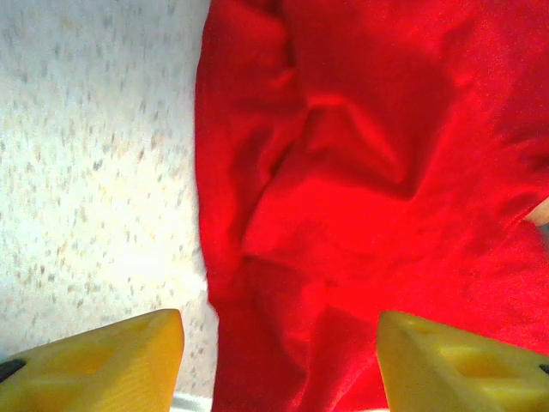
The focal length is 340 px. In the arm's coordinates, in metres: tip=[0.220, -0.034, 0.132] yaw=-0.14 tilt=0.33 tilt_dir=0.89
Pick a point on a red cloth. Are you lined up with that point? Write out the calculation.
Red cloth: pixel (372, 143)
Going straight down, the gripper lands at: (249, 228)
Error right in the picture ≈ 0.078 m
Error up in the picture ≈ 0.048 m
Picture right, in the arm's axes = (cos(yaw), sin(yaw)) = (cos(-0.14), sin(-0.14)) = (0.990, -0.140)
Picture up, in the arm's axes = (-sin(yaw), cos(yaw)) = (0.140, 0.990)
Move = error right · picture right + error up · picture up = 0.078 · (0.990, -0.140) + 0.048 · (0.140, 0.990) = (0.084, 0.037) m
New position = tip + move = (0.220, -0.034) + (0.084, 0.037) = (0.304, 0.003) m
Length of the move = √(0.084² + 0.037²) = 0.092 m
Lined up (within 0.02 m)? 0.092 ≥ 0.02, so no
